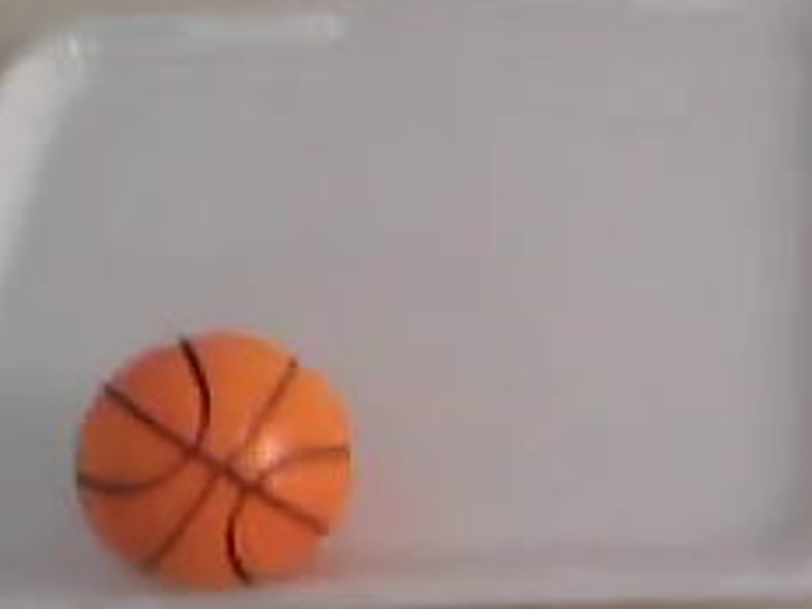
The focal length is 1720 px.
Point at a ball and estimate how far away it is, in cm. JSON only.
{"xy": [218, 460], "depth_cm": 36.2}
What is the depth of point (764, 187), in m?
0.458
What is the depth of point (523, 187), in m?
0.474
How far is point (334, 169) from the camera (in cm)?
49.1
